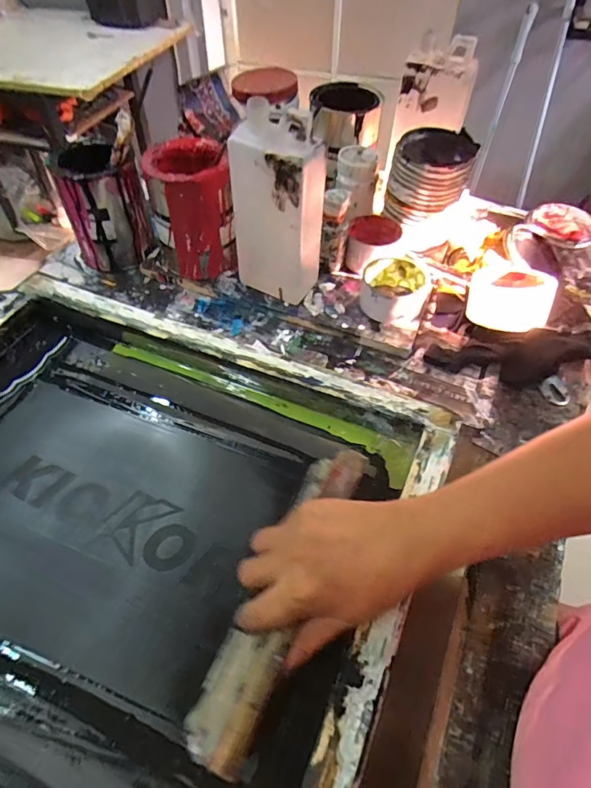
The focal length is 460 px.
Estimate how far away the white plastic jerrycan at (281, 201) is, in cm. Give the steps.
Edge pixels: (285, 106), (285, 304)
Actual span ≈ 24.0 cm
Apparent span = 304 - 106 = 198 px
Distance = focal length × actual span / apparent span = 460 × 24.0 / 198 = 55.8 cm
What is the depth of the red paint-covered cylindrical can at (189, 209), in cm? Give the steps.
Edge pixels: (181, 135), (198, 282)
Actual span ≈ 20.0 cm
Apparent span = √((198 - 181)² + (282 - 135)²) = 148 px
Distance = focal length × actual span / apparent span = 460 × 20.0 / 148 = 62.2 cm
